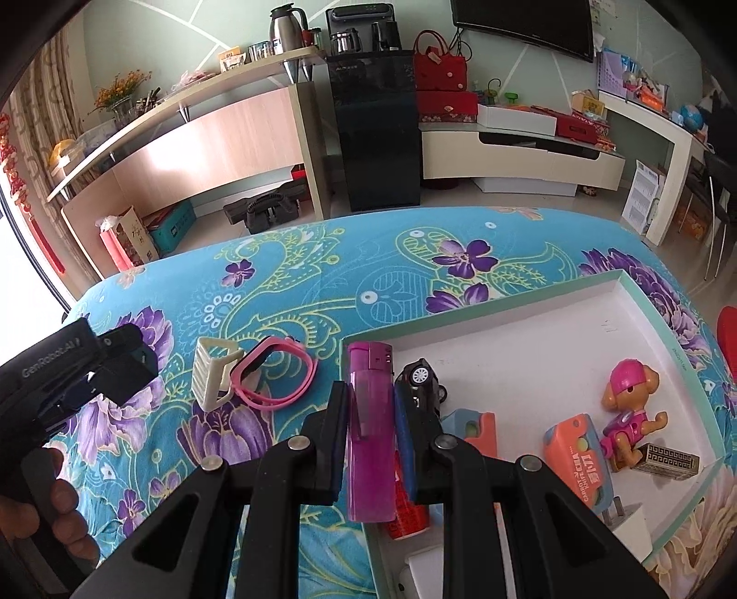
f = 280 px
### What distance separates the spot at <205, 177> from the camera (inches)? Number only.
44.6

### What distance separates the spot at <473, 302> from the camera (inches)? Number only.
9.2

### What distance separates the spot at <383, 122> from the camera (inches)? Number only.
35.8

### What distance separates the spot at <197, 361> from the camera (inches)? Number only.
7.1

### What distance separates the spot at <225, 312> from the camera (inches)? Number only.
10.2

